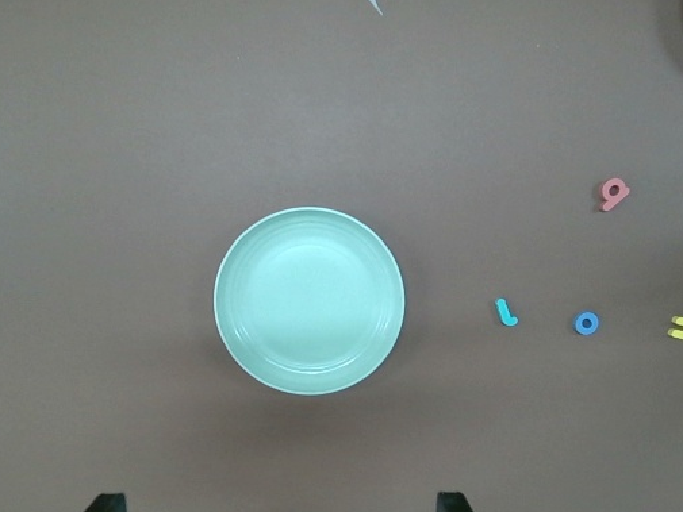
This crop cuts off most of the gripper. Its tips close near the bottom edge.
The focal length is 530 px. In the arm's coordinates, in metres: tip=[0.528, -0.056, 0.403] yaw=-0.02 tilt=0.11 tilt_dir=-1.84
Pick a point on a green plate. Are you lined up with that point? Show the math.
Green plate: at (307, 293)
Where the gripper would land: (317, 289)
Offset right in the picture ≈ -0.010 m
Offset up in the picture ≈ -0.004 m
Picture right, in the arm's axes = (cos(yaw), sin(yaw)) = (cos(-0.02), sin(-0.02)) = (1.000, -0.020)
Picture up, in the arm's axes = (-sin(yaw), cos(yaw)) = (0.020, 1.000)
Move = offset right * picture right + offset up * picture up = -0.010 * (1.000, -0.020) + (-0.004) * (0.020, 1.000) = (-0.010, -0.004) m
Goal = tip + move = (0.528, -0.056) + (-0.010, -0.004) = (0.518, -0.060) m
Length of the move = sqrt((-0.010)^2 + (-0.004)^2) = 0.011 m
Lined up (within 0.02 m)? 0.011 < 0.02, so yes
